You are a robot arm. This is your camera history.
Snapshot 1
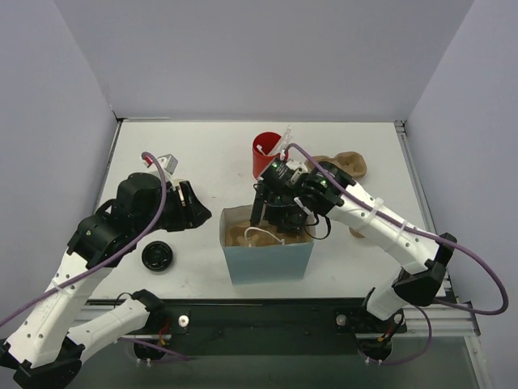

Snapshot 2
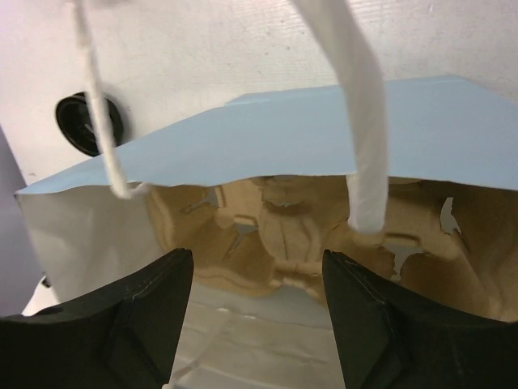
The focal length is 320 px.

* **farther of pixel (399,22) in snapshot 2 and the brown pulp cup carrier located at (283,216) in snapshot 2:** Pixel (399,22) in snapshot 2.
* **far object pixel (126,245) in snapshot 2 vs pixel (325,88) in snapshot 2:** Pixel (325,88) in snapshot 2.
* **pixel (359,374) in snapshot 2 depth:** 8 cm.
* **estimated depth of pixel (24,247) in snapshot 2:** 65 cm.
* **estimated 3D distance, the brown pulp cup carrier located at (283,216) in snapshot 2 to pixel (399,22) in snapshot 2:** 23 cm.
